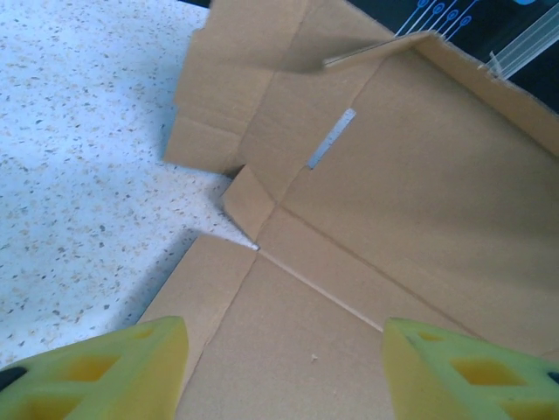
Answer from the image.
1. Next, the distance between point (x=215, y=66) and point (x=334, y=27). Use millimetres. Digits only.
76
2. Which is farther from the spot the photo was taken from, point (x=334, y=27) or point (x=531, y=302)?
point (x=531, y=302)
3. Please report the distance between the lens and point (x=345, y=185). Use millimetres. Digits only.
264
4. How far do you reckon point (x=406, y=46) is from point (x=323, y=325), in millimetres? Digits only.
202
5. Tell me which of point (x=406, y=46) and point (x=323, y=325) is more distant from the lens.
point (x=323, y=325)
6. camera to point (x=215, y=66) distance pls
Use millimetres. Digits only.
213
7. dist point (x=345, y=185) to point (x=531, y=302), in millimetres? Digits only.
174
